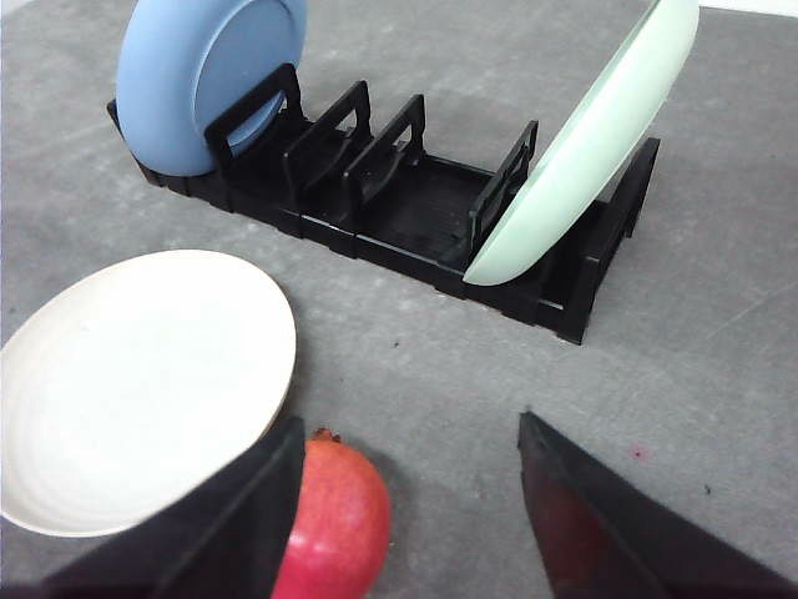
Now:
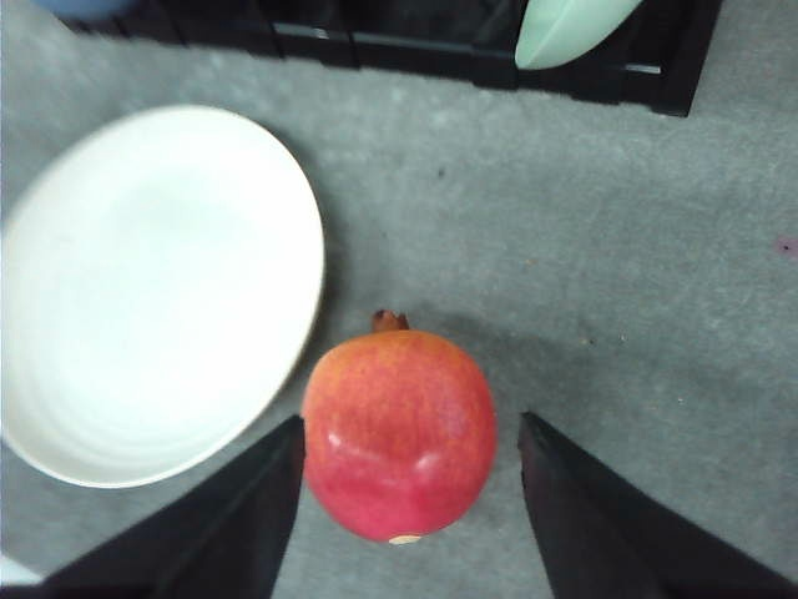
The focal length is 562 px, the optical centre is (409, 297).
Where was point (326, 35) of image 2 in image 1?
[337, 230]
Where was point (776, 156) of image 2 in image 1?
[638, 386]
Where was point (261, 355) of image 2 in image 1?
[211, 451]
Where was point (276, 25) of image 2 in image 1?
[303, 216]
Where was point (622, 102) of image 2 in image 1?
[536, 325]
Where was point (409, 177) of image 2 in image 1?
[371, 341]
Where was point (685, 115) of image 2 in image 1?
[578, 343]
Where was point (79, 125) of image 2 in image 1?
[126, 246]
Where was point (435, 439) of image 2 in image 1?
[336, 523]
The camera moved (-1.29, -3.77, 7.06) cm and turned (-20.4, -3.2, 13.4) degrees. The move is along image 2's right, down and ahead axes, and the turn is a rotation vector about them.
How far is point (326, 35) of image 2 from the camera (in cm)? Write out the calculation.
In image 1: (337, 230)
Lens distortion: small
Corrected for the turn = (337, 230) rotated by (20.4, 3.2, -13.4) degrees = (323, 29)
Shift in y = 29 - 35 = -6 px, too small to triangulate
Depth by eye ≈ 30.8 cm
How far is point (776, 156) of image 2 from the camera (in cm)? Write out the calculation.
In image 1: (638, 386)
Lens distortion: small
Corrected for the turn = (638, 386) rotated by (20.4, 3.2, -13.4) degrees = (673, 122)
Shift in x = 673 - 776 = -103 px
Pixels from centre = 673 - 409 = 264 px
Depth = (focal length * move right - pixels from centre * move ahead) / shift = (562 * (-1.29) - 264 * 7.06) / (-103) = (-724.98 - 1863.84) / (-103) = -2588.82 / (-103) = 25.1 cm
